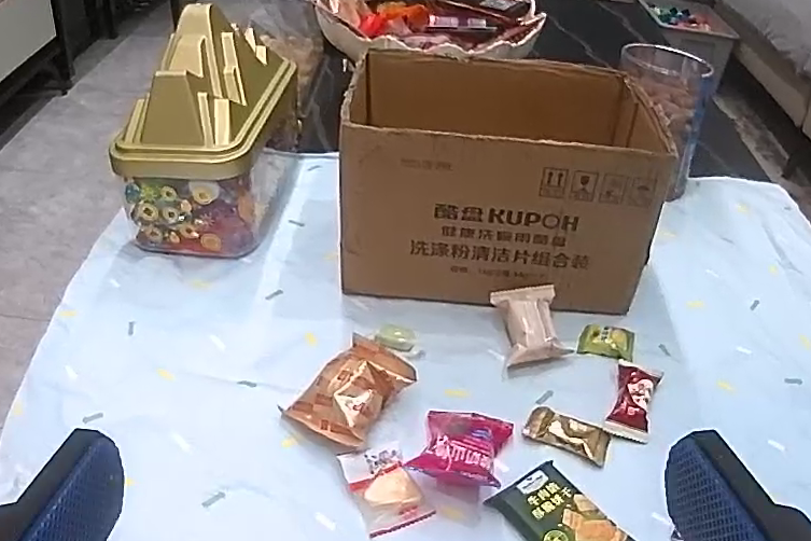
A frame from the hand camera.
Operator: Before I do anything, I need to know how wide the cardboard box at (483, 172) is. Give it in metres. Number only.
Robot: 0.228
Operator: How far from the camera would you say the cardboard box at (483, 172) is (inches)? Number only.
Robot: 17.4
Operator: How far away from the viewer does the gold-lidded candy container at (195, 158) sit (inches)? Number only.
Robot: 19.7
